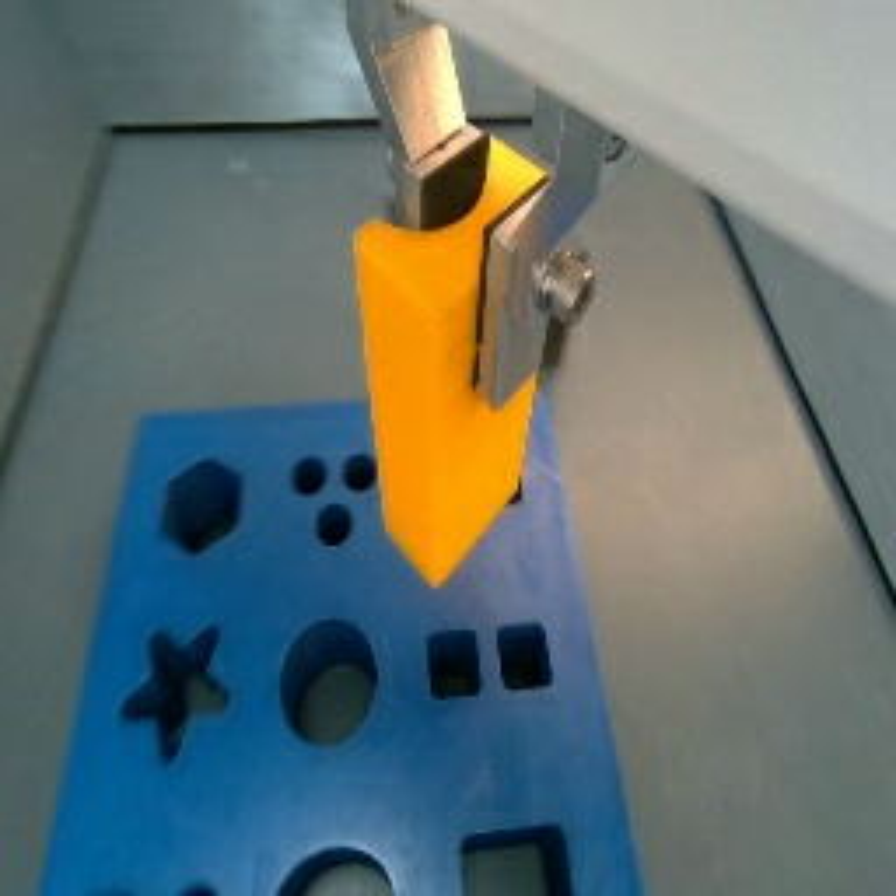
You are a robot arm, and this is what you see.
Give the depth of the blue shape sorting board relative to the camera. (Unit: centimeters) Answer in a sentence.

Along the camera's viewing axis, the blue shape sorting board is 24 cm out.

